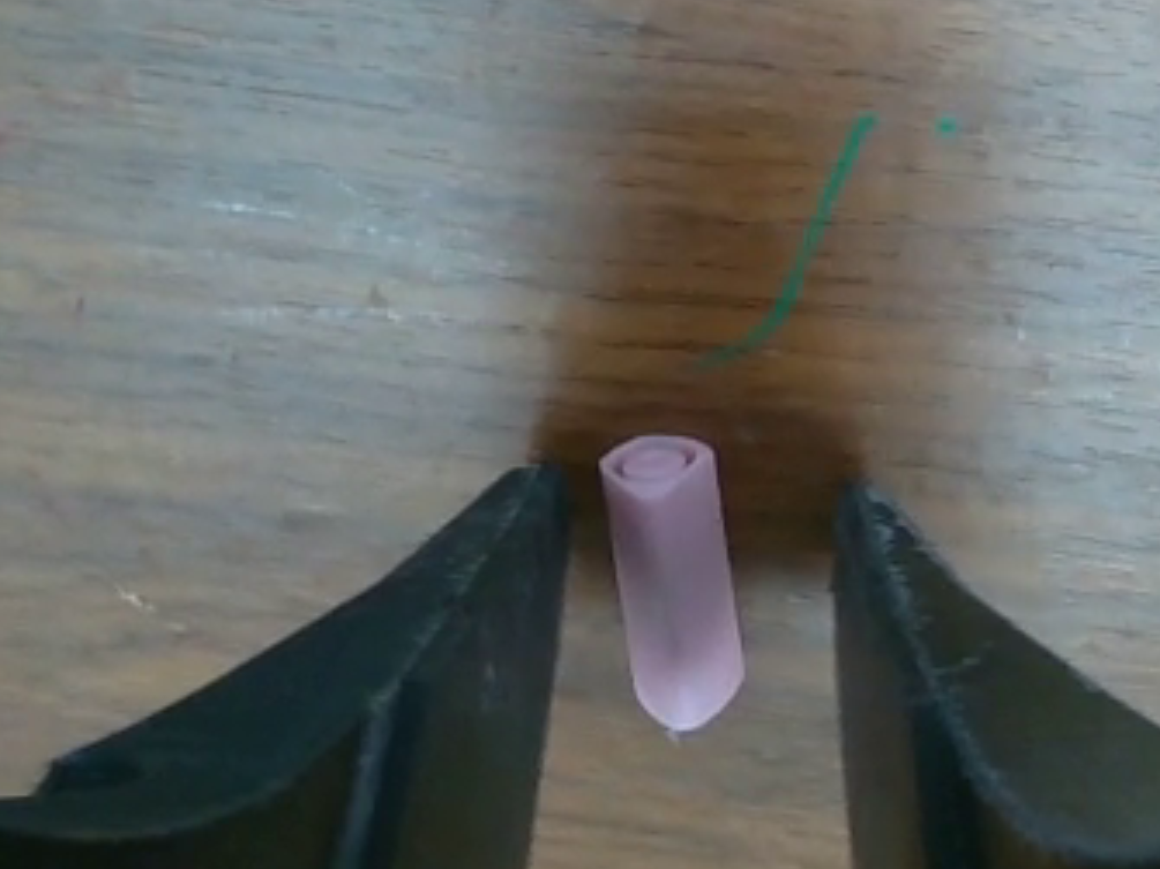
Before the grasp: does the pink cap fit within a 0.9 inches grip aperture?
Yes
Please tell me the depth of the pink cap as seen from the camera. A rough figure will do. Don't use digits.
Six inches
